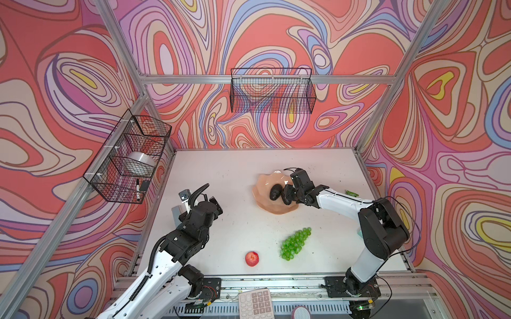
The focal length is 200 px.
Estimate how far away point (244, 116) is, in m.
1.10
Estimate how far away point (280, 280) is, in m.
0.79
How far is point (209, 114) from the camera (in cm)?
108.8
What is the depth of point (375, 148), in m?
1.12
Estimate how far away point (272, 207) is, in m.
0.96
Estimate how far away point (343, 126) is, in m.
1.17
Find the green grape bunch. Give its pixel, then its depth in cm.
(290, 247), 81.3 cm
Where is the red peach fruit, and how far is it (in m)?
(252, 258), 0.782 m
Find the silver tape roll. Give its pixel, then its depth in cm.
(140, 156), 75.5 cm
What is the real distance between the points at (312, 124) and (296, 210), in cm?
54.3
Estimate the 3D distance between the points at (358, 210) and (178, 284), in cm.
58.0
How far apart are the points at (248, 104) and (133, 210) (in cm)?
75.6
